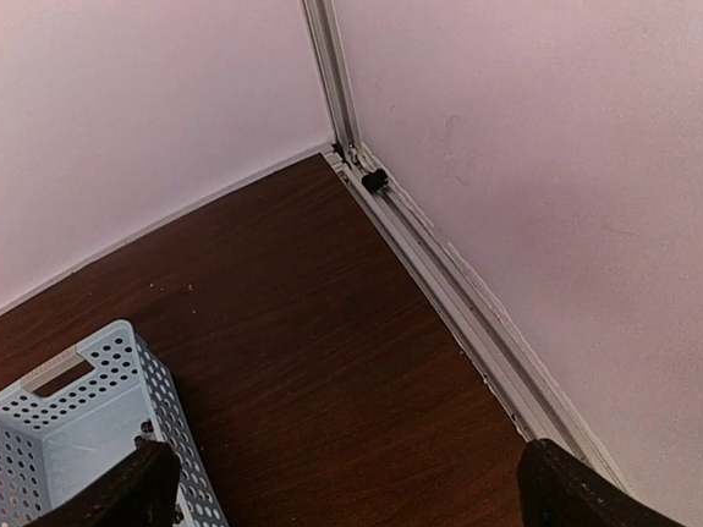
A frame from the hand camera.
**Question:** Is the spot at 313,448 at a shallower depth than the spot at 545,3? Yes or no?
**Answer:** No

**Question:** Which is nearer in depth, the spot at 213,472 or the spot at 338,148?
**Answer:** The spot at 213,472

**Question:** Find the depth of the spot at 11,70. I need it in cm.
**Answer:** 32.5cm

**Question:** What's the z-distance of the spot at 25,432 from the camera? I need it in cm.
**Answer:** 32.3cm

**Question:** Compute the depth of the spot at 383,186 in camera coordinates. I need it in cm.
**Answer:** 54.7cm

